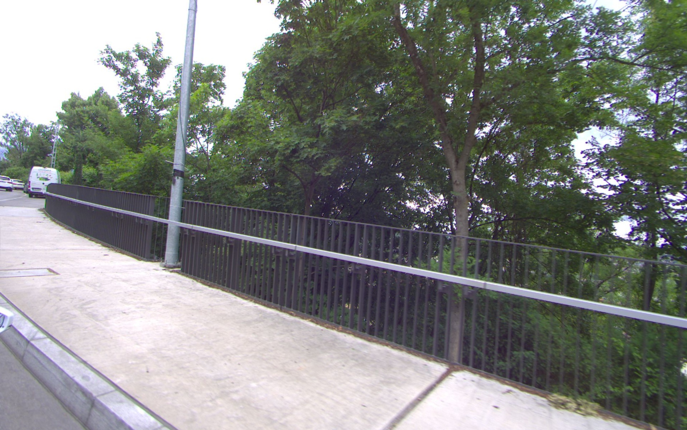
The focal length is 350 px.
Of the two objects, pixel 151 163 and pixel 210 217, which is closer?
pixel 210 217

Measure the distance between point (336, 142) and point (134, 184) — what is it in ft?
19.9

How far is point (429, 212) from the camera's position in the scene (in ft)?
51.9

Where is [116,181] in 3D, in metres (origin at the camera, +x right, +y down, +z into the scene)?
(-6.11, -1.12, 9.44)

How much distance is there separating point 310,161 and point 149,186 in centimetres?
586

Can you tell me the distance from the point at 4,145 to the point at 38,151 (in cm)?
2225

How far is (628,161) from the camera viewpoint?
6229 mm

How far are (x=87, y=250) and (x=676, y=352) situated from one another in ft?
35.9

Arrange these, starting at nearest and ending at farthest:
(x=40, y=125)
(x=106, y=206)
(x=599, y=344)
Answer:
(x=106, y=206), (x=599, y=344), (x=40, y=125)

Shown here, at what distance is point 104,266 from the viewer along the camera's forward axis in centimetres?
642

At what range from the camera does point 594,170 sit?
10.0 m

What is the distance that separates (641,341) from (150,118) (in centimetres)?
1761

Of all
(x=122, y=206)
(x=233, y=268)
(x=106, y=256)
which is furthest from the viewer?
(x=122, y=206)

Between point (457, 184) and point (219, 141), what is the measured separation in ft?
20.9

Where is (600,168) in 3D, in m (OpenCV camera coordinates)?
(6.65, -1.40, 9.19)

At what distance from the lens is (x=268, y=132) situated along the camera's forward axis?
27.9 ft

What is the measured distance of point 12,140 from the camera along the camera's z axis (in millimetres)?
66874

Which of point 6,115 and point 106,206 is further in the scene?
point 6,115

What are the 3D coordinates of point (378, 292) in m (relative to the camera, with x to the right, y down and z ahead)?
(1.25, 2.40, 13.10)

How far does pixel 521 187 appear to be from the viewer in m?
12.6

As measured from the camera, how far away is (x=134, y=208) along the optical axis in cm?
785

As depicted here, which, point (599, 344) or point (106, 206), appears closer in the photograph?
point (106, 206)

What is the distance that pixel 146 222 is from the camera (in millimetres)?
7366
